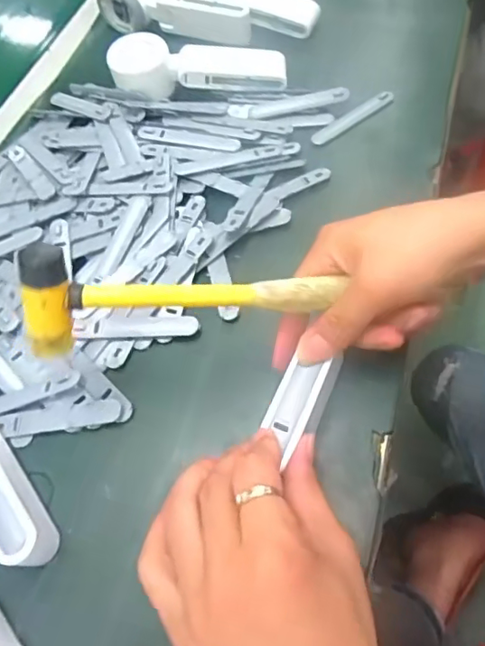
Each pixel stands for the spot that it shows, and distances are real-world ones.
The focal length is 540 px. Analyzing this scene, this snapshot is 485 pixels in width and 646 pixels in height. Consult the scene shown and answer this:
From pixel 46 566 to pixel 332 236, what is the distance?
10.22 inches

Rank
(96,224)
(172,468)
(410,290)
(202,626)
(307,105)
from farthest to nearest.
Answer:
(307,105) > (96,224) > (172,468) > (410,290) > (202,626)

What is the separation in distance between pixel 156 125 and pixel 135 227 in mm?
119

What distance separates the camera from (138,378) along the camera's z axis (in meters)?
0.40

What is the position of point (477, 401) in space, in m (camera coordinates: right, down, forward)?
(0.277, 0.089, 0.642)

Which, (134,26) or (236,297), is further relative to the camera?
(134,26)

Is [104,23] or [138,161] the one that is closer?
[138,161]

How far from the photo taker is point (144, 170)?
0.46 m

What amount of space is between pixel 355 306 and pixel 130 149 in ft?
0.89

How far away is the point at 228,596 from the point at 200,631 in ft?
0.06

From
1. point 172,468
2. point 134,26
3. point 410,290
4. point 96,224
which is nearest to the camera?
point 410,290

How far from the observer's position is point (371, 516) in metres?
0.34

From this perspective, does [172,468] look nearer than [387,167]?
Yes

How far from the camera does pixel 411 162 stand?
0.45 m

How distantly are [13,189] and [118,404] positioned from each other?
227mm

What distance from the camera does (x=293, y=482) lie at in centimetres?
29.9

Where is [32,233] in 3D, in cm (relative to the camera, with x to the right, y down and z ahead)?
(-16.9, -7.5, 44.4)

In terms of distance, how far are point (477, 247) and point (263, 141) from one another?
23.7 cm

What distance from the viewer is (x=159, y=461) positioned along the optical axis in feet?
1.27

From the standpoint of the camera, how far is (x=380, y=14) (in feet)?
1.75

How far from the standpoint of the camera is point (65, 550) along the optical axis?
35.9 cm

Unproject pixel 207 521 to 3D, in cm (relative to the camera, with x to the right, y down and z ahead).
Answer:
(-1.6, 9.1, 27.3)

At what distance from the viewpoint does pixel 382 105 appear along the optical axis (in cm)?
48.5
